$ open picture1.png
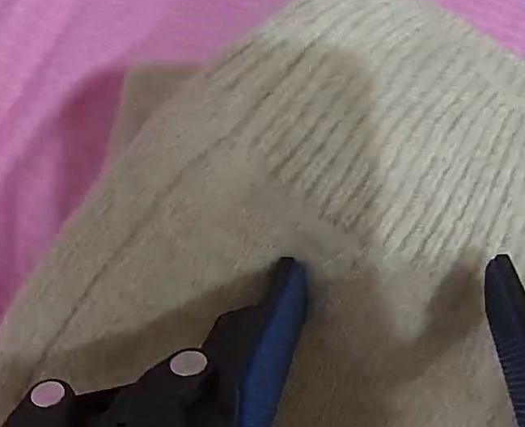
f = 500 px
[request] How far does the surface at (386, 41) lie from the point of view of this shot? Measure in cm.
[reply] It's 14.4 cm away.
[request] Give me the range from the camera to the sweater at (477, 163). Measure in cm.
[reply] That's 13.4 cm.
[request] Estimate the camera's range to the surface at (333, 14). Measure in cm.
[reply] Approximately 14.5 cm.
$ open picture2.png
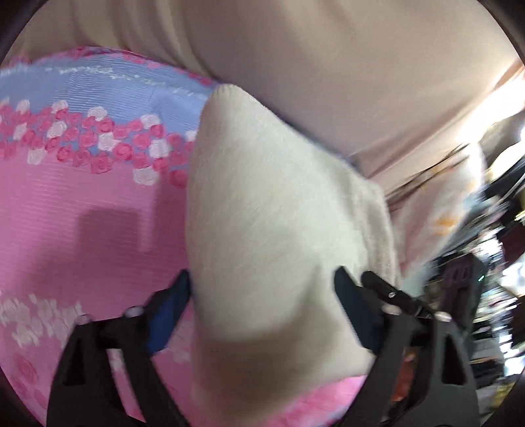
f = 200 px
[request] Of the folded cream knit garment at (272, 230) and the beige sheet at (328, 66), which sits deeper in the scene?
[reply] the beige sheet
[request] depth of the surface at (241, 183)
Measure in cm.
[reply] Roughly 12.8 cm from the viewpoint.
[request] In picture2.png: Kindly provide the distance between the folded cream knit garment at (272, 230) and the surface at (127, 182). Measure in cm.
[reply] Close to 20.7 cm.
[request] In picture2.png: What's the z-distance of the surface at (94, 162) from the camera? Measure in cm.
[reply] About 18.7 cm from the camera.
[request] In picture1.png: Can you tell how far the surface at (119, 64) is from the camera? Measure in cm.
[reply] Its depth is about 14.8 cm.
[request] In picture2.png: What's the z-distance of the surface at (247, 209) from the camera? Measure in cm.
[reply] About 12.3 cm.
